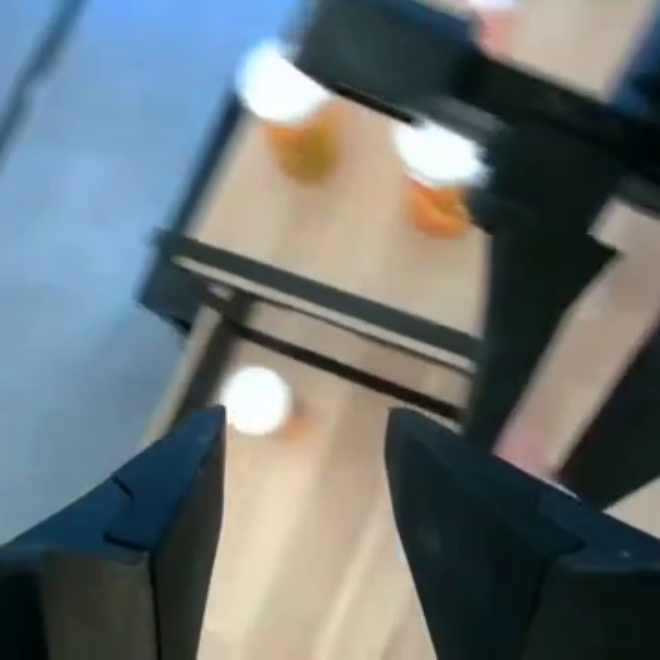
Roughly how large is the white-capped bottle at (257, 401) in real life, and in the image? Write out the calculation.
Physical span: about 5.0 cm
Endpoints: (220, 401), (292, 401)
Span in the image = 292 - 220 = 72 px
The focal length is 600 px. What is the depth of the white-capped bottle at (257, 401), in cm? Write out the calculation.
Depth = focal length * physical span / span in the image = 600 * 5.0 / 72 = 41.7 cm
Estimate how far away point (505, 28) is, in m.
0.347
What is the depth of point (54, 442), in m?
1.370
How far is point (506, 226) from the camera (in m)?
0.138
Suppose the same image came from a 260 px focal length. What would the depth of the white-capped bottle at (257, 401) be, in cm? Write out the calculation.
Depth = focal length * physical span / span in the image = 260 * 5.0 / 72 = 18.1 cm
